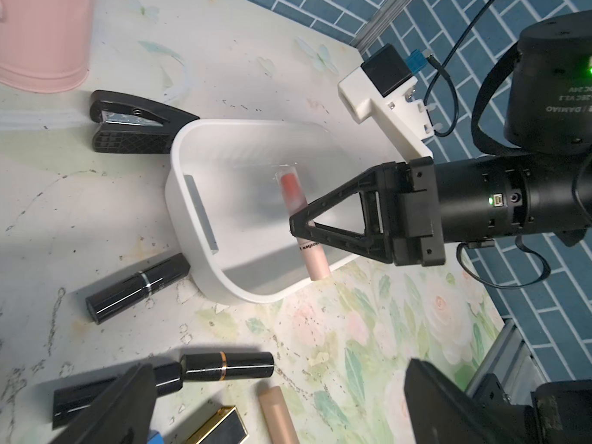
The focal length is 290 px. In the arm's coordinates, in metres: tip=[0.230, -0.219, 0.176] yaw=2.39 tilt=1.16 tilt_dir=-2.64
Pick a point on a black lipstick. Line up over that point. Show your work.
Black lipstick: pixel (139, 284)
Where the gripper would land: (142, 391)
Error right in the picture ≈ -0.023 m
Error up in the picture ≈ 0.064 m
Picture right, in the arm's axes = (cos(yaw), sin(yaw)) = (cos(2.39), sin(2.39)) = (-0.731, 0.683)
Picture up, in the arm's axes = (-sin(yaw), cos(yaw)) = (-0.683, -0.731)
Move = error right × picture right + error up × picture up = -0.023 × (-0.731, 0.683) + 0.064 × (-0.683, -0.731) = (-0.027, -0.062) m
Goal = tip + move = (0.230, -0.219) + (-0.027, -0.062) = (0.203, -0.281) m
Distance to move = √((-0.027)² + (-0.062)²) = 0.068 m
Lined up before moving (within 0.02 m)? 0.068 ≥ 0.02, so no
